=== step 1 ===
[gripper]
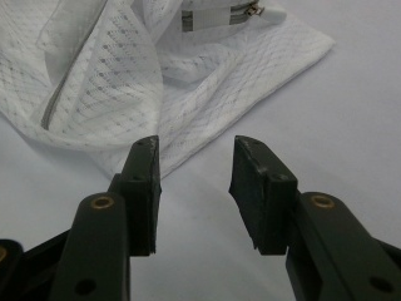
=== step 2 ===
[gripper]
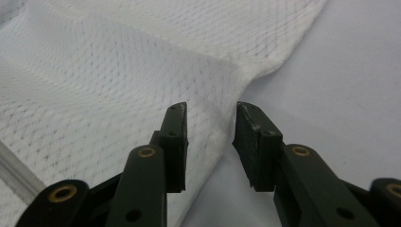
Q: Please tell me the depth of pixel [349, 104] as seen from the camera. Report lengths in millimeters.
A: 116
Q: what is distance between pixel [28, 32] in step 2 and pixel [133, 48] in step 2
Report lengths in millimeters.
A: 148
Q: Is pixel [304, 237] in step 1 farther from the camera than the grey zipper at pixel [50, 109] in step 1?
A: No
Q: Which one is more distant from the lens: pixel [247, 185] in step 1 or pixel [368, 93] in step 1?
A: pixel [368, 93] in step 1
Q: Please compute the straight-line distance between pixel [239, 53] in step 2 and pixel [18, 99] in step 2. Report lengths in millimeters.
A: 170
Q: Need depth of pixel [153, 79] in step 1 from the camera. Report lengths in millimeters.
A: 155
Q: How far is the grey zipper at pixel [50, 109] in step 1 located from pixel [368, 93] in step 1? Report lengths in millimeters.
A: 189
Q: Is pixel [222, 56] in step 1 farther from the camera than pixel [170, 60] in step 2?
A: Yes
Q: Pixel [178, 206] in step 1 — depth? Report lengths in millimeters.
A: 145
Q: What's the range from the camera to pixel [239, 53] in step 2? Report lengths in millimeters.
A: 133
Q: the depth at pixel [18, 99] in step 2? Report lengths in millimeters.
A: 158
